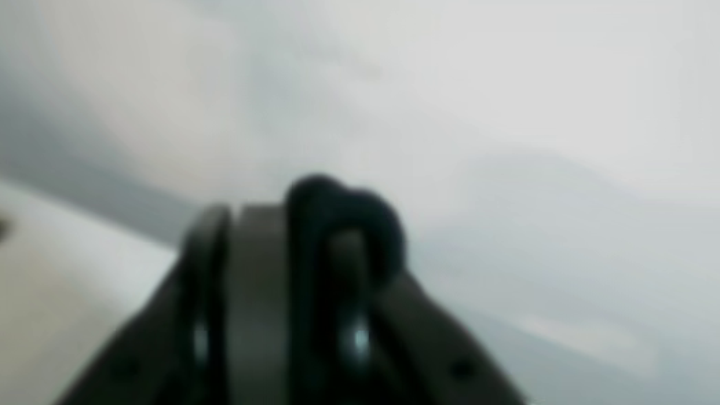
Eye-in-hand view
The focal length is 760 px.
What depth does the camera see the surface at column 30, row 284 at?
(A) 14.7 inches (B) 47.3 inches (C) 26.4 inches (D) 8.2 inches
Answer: C
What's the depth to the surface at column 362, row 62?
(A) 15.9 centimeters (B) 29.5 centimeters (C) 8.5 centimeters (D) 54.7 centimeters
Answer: D
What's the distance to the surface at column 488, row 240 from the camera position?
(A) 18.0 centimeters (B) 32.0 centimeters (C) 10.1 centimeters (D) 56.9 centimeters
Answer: D
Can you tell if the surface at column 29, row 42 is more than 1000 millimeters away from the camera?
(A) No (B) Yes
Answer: A
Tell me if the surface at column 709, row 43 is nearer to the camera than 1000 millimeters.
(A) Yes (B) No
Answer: A
